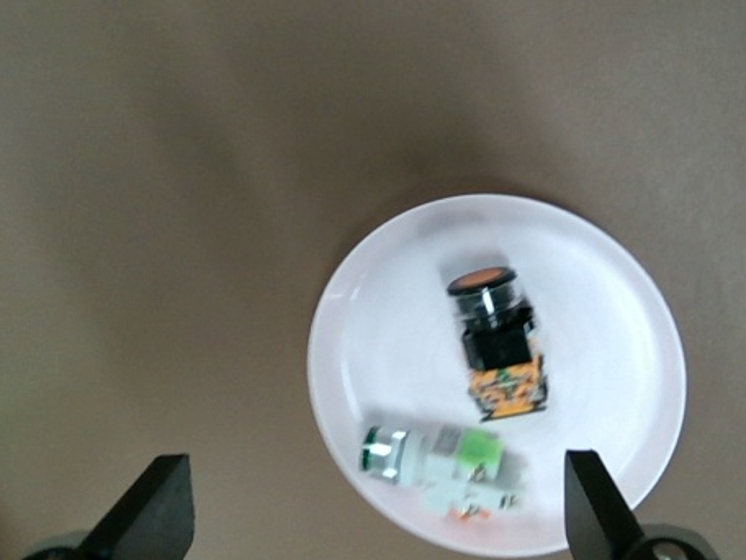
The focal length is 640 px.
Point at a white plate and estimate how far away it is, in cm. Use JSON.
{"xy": [385, 359], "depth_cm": 33.4}
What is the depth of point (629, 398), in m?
0.305
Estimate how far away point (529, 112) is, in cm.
30.4
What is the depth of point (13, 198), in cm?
37.8
